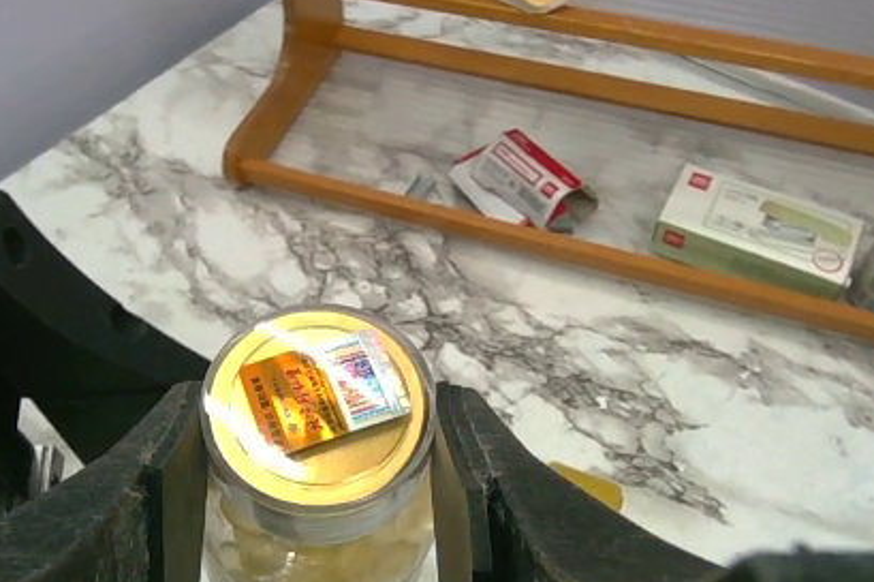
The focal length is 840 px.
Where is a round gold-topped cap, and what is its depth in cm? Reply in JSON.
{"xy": [351, 467], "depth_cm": 13.3}
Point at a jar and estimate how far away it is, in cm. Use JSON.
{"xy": [319, 396], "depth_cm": 14.0}
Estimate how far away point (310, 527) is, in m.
0.133
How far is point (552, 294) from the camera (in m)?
0.538
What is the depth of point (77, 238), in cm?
60.2
